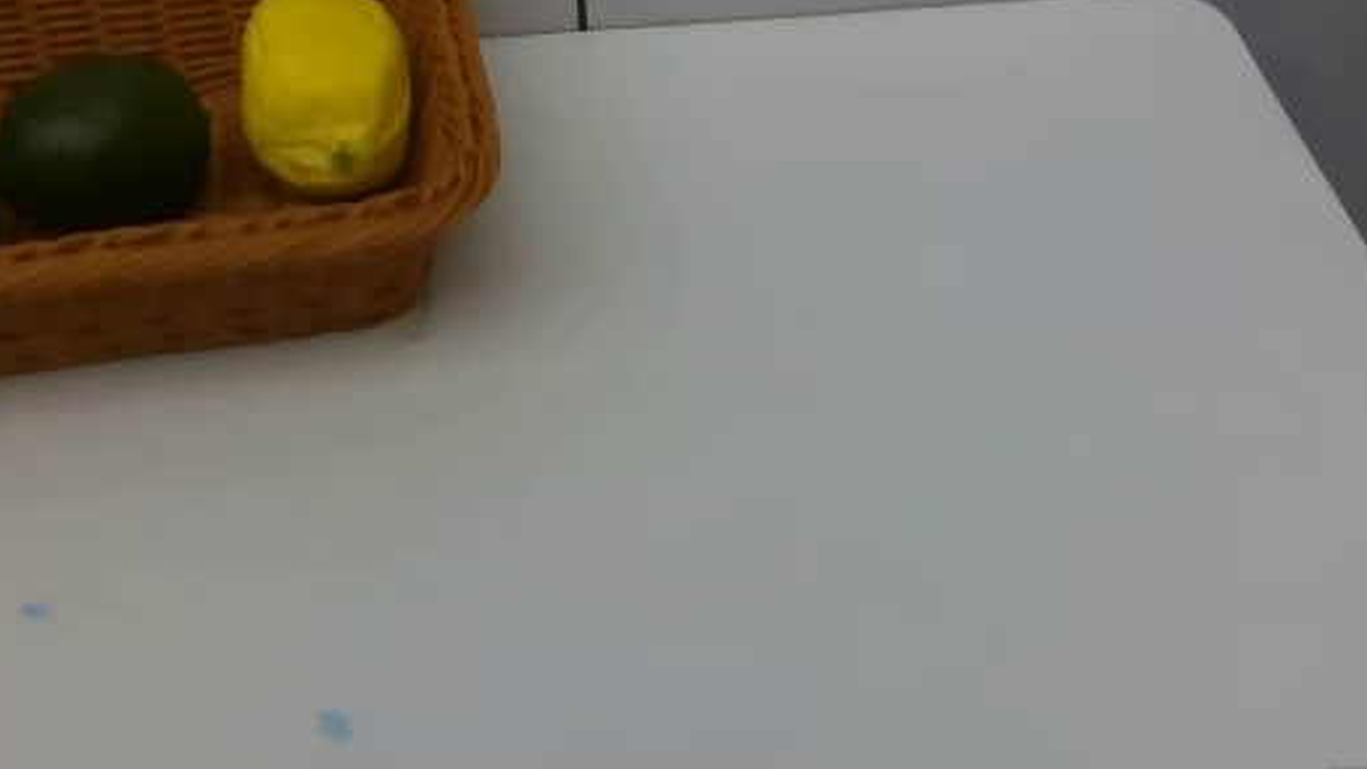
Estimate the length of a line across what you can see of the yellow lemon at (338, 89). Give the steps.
Actual span ≈ 5.6 cm
Edges: (243, 89), (409, 89)
Apparent span = 409 − 243 = 166 px
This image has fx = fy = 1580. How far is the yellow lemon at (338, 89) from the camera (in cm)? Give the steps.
Distance from the camera = focal length × actual span / apparent span = 1580 × 5.6 / 166 = 53.3 cm
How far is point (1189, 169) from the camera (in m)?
0.609
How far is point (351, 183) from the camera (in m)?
0.552
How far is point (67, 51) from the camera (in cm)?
61.1
